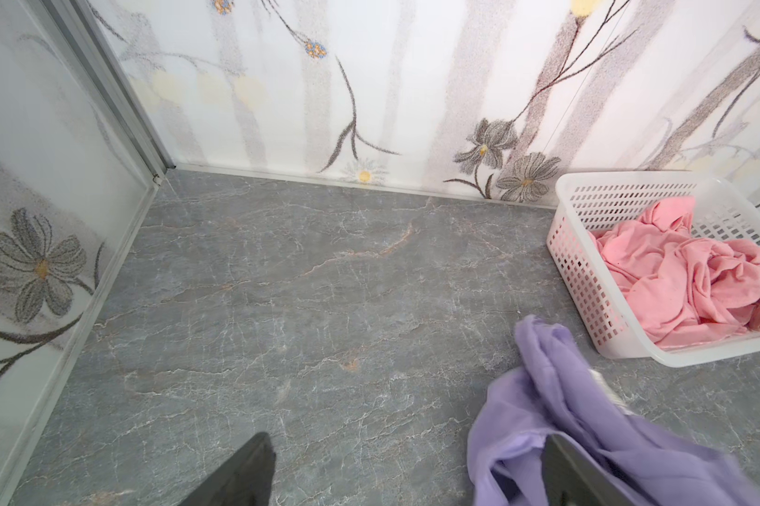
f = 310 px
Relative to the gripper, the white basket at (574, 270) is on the right.
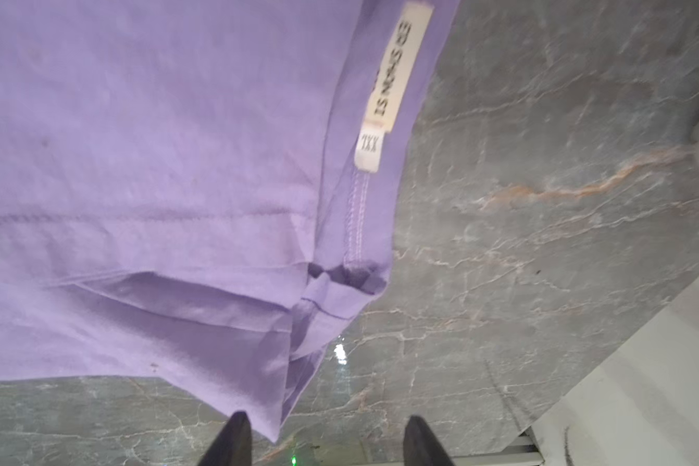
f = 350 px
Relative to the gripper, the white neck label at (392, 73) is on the right.
